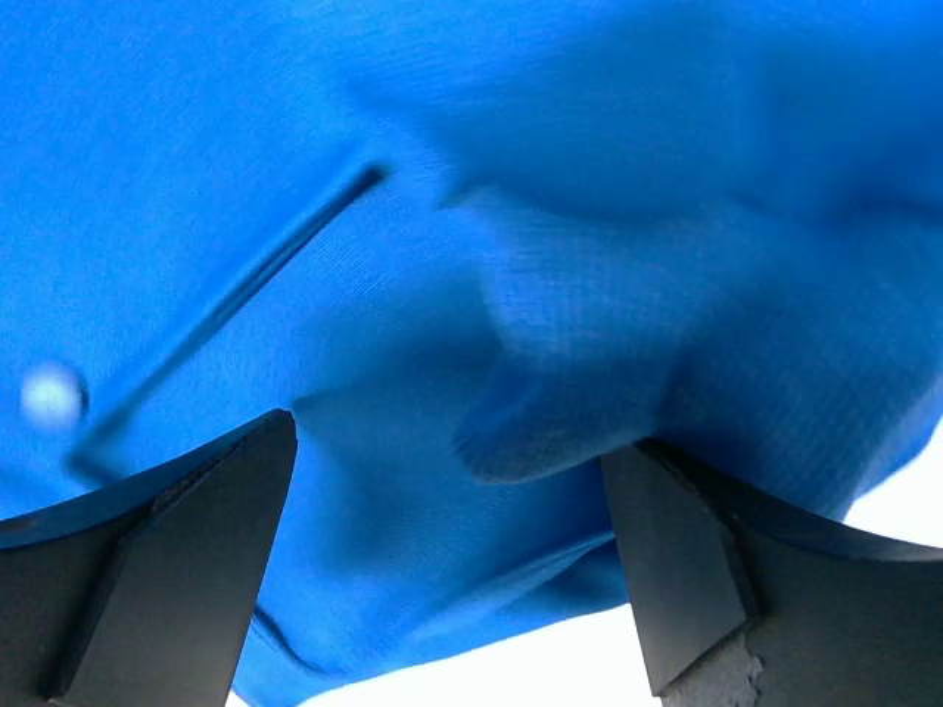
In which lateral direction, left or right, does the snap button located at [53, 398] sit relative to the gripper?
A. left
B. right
A. left
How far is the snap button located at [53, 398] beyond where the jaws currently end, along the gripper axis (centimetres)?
0.8 cm
